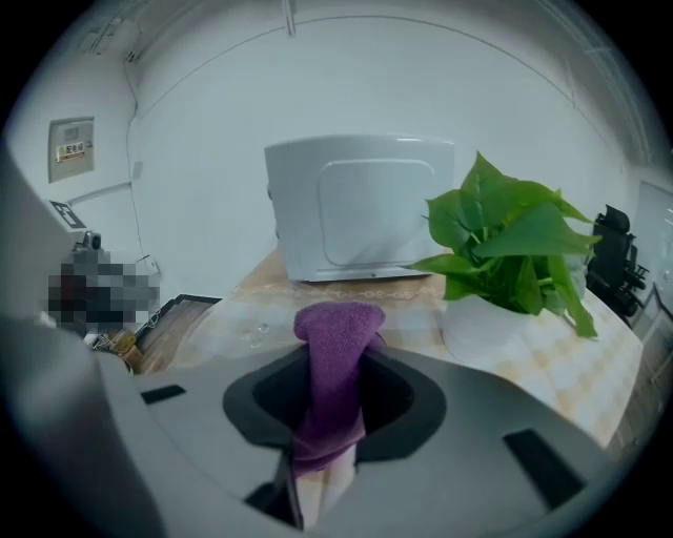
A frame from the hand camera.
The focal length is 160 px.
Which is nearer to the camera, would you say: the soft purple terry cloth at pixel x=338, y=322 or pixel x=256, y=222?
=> the soft purple terry cloth at pixel x=338, y=322
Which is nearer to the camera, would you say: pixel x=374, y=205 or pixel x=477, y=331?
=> pixel x=477, y=331
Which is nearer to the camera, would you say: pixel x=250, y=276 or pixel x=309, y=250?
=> pixel x=309, y=250
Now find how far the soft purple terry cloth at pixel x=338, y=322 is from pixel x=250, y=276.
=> 0.344 m
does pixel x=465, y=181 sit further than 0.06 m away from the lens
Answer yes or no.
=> yes
